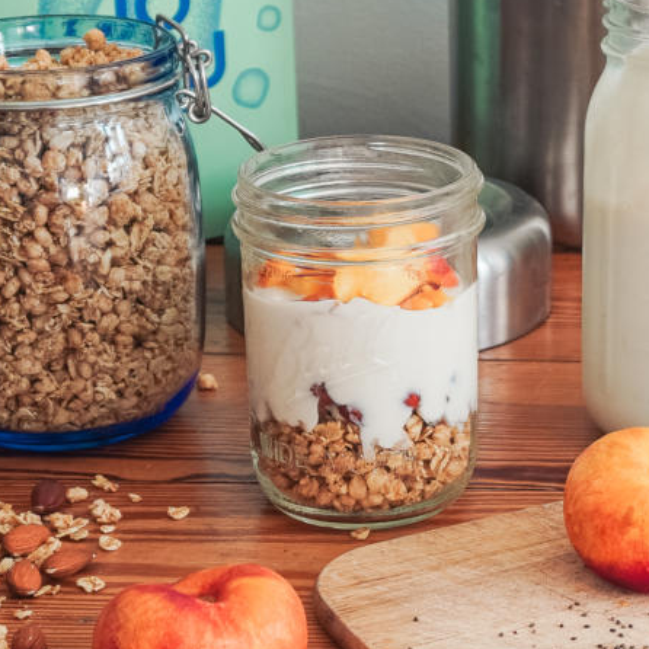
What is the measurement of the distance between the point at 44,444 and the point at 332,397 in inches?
7.6

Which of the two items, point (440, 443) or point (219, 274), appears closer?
point (440, 443)

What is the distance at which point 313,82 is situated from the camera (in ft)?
4.60

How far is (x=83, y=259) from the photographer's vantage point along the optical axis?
3.00 feet

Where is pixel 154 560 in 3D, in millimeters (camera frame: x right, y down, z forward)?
(-80, 111, 859)

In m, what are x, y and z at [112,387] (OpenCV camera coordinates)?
(-0.11, 0.03, 0.95)

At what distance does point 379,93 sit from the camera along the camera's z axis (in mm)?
1403

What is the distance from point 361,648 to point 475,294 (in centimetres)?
20

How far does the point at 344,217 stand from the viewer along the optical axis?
2.77ft

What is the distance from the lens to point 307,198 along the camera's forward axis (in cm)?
92

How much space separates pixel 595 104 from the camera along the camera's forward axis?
898 millimetres

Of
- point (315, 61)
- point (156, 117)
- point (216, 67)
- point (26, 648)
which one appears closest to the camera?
point (26, 648)

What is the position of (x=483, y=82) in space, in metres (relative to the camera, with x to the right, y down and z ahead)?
(0.11, -0.16, 1.21)

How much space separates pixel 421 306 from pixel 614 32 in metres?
0.17

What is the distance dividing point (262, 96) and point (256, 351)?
38 cm

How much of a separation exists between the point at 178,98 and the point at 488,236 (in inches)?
8.8

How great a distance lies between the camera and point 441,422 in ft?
2.84

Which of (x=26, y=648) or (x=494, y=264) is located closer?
(x=26, y=648)

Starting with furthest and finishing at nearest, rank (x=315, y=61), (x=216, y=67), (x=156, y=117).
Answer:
(x=315, y=61) → (x=216, y=67) → (x=156, y=117)

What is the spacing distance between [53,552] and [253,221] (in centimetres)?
18

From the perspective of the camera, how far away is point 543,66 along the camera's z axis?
3.86 ft

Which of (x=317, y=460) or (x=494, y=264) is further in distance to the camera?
(x=494, y=264)

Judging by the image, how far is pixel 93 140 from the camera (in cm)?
91
